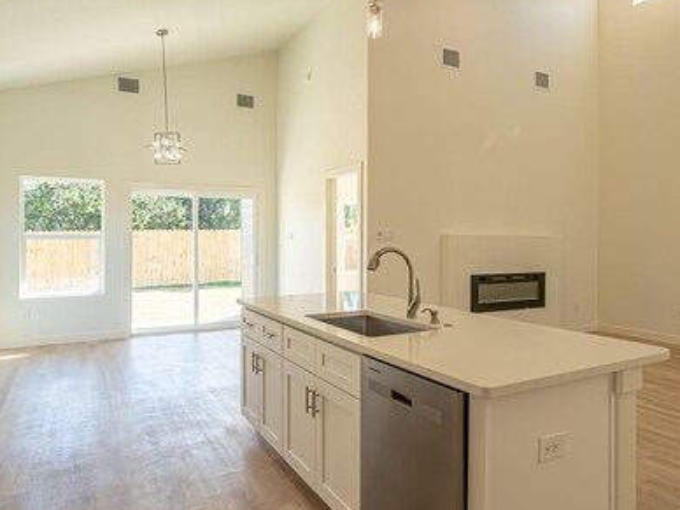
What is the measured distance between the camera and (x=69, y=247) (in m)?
6.82

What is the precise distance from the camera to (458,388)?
58.8 inches

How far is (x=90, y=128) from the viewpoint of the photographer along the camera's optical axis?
267 inches

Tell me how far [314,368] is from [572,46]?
6028 mm

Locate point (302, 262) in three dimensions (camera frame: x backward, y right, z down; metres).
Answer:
(-6.83, -0.44, 0.08)

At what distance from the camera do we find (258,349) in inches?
127

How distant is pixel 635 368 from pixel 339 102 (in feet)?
15.4

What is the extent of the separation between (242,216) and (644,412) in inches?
224

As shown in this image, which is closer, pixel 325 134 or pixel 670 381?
pixel 670 381

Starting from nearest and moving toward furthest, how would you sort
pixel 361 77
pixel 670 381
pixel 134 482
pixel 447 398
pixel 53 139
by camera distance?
pixel 447 398, pixel 134 482, pixel 670 381, pixel 361 77, pixel 53 139

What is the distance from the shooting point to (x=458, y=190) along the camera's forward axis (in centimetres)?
576

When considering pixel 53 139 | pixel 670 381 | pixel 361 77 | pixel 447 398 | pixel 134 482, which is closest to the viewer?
pixel 447 398

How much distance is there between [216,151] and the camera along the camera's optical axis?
7.39 metres

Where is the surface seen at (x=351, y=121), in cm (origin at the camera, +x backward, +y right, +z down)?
(-555, 14, -138)

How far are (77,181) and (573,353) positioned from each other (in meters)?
6.45

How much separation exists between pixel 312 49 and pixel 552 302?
13.7 feet

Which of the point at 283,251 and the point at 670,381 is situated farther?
the point at 283,251

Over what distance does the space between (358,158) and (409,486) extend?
407 centimetres

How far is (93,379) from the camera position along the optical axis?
509 cm

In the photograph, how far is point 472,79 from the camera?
5.83 metres

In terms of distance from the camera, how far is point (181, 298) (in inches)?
293

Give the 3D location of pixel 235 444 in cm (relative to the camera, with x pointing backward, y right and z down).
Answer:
(-342, -62, 115)

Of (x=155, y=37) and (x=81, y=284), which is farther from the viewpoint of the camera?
(x=81, y=284)
